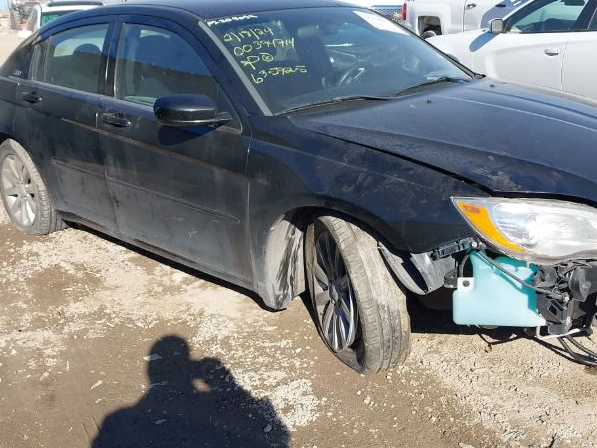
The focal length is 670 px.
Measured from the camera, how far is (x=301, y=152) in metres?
2.99

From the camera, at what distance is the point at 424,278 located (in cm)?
269

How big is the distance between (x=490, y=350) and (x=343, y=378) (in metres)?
0.78

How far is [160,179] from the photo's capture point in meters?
3.67

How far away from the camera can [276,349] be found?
351 cm

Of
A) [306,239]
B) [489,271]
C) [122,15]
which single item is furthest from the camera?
[122,15]

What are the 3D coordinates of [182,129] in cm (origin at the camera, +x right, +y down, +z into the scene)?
(-59, -49, 346)

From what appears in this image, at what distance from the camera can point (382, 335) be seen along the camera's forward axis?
298 centimetres

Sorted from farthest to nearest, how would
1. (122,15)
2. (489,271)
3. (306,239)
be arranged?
1. (122,15)
2. (306,239)
3. (489,271)

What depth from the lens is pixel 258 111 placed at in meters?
3.20

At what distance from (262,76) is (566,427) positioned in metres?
2.16

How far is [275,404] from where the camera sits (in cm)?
307

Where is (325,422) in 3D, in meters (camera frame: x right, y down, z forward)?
(0.12, 0.86, 2.93)

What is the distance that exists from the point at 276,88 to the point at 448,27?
30.9ft

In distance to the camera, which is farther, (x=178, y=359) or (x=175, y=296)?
(x=175, y=296)

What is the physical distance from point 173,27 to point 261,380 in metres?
1.94

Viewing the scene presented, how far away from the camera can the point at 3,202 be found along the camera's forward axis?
5569mm

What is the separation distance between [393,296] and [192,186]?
1.23 meters

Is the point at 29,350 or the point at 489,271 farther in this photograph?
the point at 29,350

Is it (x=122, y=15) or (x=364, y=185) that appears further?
(x=122, y=15)

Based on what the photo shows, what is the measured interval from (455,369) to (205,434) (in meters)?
1.22

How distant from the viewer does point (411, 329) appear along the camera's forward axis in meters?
3.61

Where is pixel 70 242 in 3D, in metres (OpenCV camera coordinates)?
(-1.73, 0.14, 5.20)
